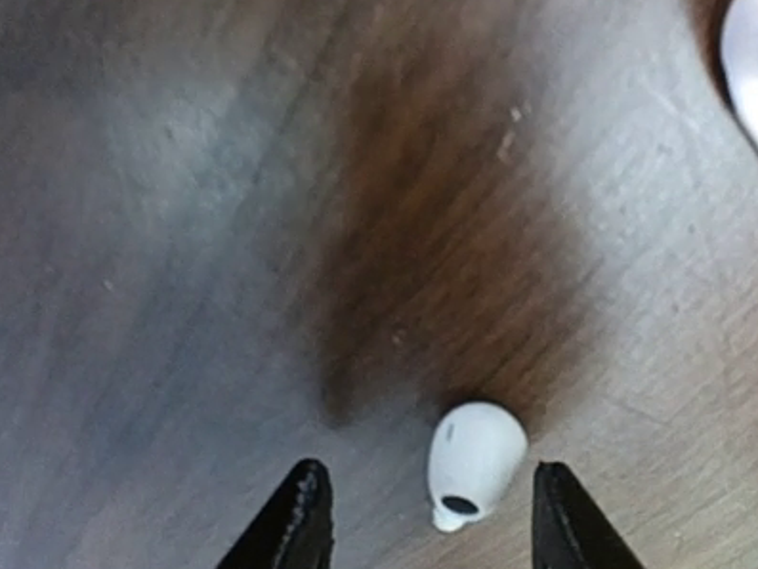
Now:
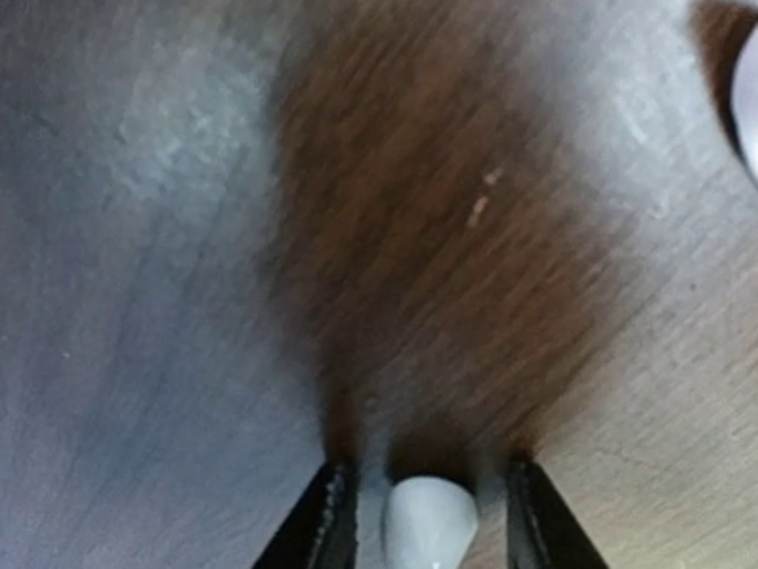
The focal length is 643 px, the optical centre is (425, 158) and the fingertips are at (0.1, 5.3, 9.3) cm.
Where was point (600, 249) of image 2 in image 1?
[610, 186]
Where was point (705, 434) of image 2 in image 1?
[704, 387]
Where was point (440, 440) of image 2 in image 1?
[459, 378]
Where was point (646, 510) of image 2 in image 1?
[648, 471]
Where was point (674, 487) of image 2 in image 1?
[675, 446]
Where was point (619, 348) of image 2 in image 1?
[625, 289]
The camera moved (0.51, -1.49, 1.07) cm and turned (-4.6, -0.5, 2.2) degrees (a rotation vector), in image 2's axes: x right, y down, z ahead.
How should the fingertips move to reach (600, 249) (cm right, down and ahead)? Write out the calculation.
In image 1: (610, 186)
Lens distortion: small
Corrected for the turn = (610, 186) rotated by (4.6, 0.5, -2.2) degrees = (616, 127)
Disparity in y = 127 − 249 = -122 px
Pixels from centre = 127 − 158 = -31 px
Depth = (focal length × move down − pixels from centre × move ahead) ÷ disparity = (643 × (-1.49) − (-31) × 1.07) ÷ (-122) = (-958.07 − (-33.17)) ÷ (-122) = -924.9 ÷ (-122) = 7.6 cm
Right of the camera = (x − centre x) × depth ÷ focal length = (600 − 425) × 7.6 ÷ 643 = 2.1 cm
Down from the camera = (y − centre y) × depth ÷ focal length = (249 − 158) × 7.6 ÷ 643 = 1.1 cm
From the fingertips = (right, down, depth) − fingertips = (2.1, 1.1, 7.6) − (0.1, 5.3, 9.3) = (2.0, -4.2, -1.7) cm
Between the fingers? no
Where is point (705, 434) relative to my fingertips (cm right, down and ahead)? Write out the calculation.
In image 1: (704, 387)
Lens distortion: too large to triangulate
Estimated depth ≈ 8.9 cm
Right of the camera ≈ 4.5 cm
Down from the camera ≈ 4.4 cm
From the fingertips = (right, down, depth) − fingertips = (4.5, 4.4, 8.9) − (0.1, 5.3, 9.3) = (4.4, -0.9, -0.4) cm
Between the fingers? maybe
